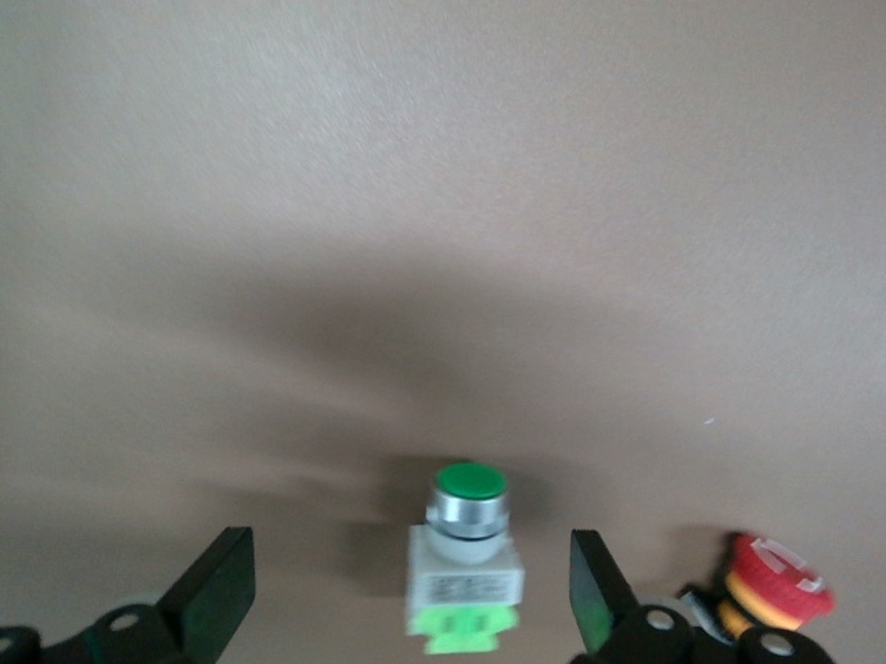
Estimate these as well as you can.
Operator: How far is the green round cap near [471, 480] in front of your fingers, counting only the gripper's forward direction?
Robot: 3.1 cm
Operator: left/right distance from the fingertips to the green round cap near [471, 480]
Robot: 1.9 cm to the right
